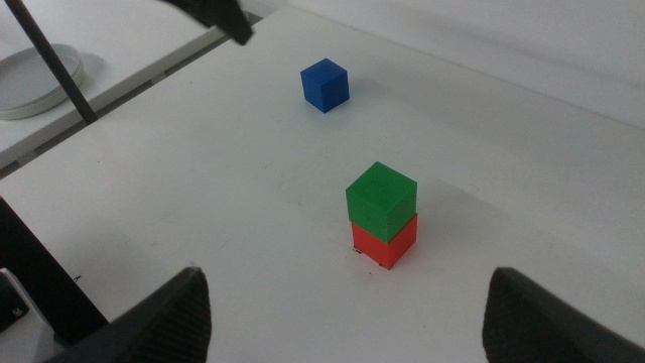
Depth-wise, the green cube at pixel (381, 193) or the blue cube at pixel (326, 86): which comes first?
the green cube
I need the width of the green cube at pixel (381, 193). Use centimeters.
6.6 centimeters, roughly.
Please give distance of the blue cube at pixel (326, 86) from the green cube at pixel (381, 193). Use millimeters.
Estimated: 271 millimeters.
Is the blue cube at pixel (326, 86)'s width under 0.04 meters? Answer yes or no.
no
